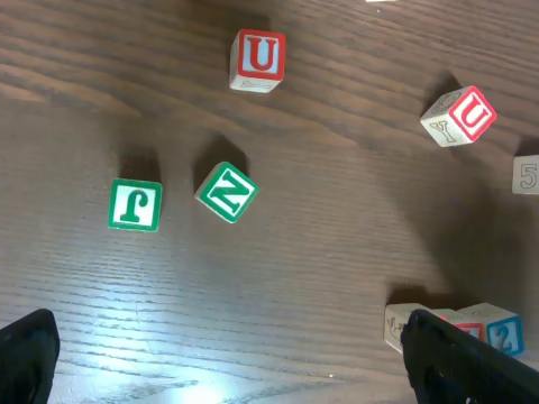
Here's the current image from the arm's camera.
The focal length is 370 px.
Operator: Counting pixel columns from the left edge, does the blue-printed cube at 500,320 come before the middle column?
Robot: no
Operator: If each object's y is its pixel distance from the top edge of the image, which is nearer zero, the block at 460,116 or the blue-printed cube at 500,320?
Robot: the block
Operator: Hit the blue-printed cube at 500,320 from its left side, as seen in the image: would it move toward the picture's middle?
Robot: no
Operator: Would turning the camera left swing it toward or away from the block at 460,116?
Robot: away from
